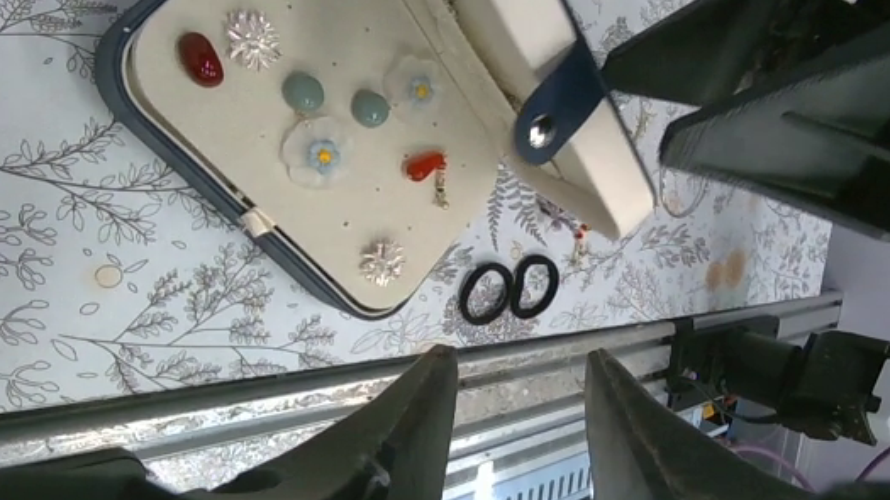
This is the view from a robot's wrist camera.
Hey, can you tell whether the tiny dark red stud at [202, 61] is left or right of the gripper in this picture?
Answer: Left
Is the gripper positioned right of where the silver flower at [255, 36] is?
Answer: Yes
